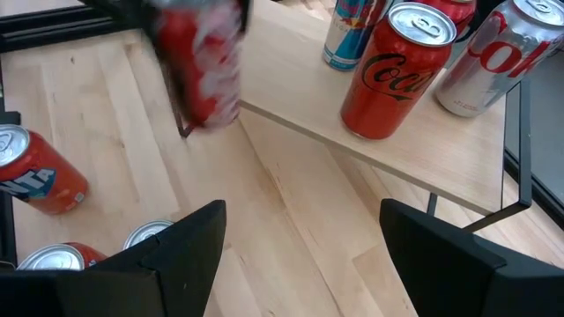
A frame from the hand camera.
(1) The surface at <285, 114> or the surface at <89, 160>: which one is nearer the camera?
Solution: surface at <285, 114>
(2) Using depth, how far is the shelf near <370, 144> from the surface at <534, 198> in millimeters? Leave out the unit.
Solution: 377
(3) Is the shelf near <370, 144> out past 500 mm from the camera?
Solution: Nope.
